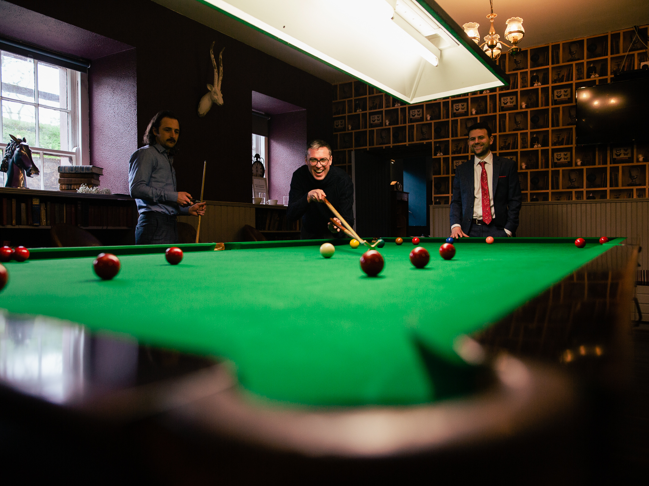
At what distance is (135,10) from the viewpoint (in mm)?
4983

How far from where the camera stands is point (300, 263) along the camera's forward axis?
1603mm

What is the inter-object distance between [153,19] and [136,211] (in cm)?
232

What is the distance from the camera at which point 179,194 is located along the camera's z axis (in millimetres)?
3580

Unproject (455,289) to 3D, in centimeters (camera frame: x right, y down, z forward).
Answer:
(27, 10, 90)

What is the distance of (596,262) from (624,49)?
20.4 feet

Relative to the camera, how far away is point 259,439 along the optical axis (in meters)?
0.24

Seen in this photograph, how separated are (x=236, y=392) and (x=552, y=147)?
715cm

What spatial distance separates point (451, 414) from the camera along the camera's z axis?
26cm

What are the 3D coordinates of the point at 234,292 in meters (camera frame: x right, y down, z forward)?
(-0.18, 0.10, 0.89)

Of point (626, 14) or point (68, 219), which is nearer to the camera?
point (68, 219)

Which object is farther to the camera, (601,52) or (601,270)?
(601,52)

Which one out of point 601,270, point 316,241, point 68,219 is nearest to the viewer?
point 601,270

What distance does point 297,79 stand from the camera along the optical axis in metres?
7.43

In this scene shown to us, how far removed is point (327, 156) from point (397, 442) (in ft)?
12.1

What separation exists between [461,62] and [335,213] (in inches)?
63.4

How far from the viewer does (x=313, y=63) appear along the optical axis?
7.25m

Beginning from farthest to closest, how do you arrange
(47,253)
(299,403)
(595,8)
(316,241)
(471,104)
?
(471,104), (595,8), (316,241), (47,253), (299,403)

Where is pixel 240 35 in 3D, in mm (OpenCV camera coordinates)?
(-1181, -2916, 6127)

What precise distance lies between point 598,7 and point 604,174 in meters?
2.16

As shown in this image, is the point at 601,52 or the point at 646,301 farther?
the point at 601,52

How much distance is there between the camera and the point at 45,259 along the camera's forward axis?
1803 millimetres

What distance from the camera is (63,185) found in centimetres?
457
